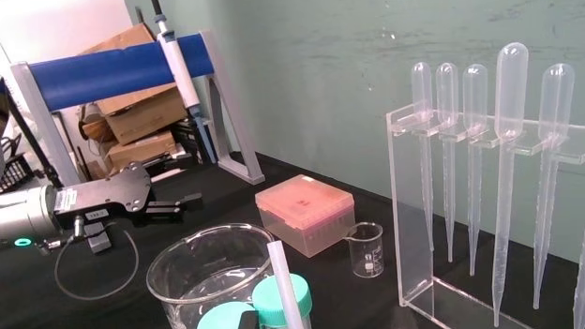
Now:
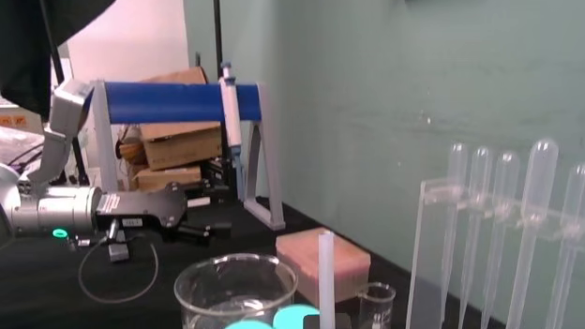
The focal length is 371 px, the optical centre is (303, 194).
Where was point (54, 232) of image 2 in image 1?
[17, 242]
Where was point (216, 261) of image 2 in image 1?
[188, 240]
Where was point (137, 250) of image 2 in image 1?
[116, 237]
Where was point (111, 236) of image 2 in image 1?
[77, 234]
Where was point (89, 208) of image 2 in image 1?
[45, 210]
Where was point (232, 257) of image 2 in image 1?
[202, 233]
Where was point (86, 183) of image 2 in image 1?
[54, 175]
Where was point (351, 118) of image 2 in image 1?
[312, 49]
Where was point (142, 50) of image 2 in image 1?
[77, 16]
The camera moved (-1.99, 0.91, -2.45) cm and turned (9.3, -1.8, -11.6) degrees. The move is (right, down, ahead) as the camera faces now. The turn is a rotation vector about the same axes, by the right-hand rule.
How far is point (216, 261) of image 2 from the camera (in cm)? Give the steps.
Same point in image 1: (188, 240)
Lens distortion: small
Without the rotation = (188, 240) rotated by (-9.3, 1.8, 11.6) degrees = (184, 278)
Parallax in x = 184 - 216 = -32 px
Pixels from centre = 184 - 303 = -119 px
Depth = (focal length × move right - pixels from centre × move ahead) / parallax = (371 × (-1.99) - (-119) × (-2.45)) / (-32) = (-738.29 - 291.55) / (-32) = -1029.84 / (-32) = 32.2 cm
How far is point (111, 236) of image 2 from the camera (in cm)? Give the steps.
Same point in image 1: (77, 234)
Lens distortion: small
Without the rotation = (77, 234) rotated by (-9.3, 1.8, 11.6) degrees = (79, 249)
Parallax in x = 79 - 111 = -32 px
Pixels from centre = 79 - 303 = -224 px
Depth = (focal length × move right - pixels from centre × move ahead) / parallax = (371 × (-1.99) - (-224) × (-2.45)) / (-32) = (-738.29 - 548.8) / (-32) = -1287.09 / (-32) = 40.2 cm
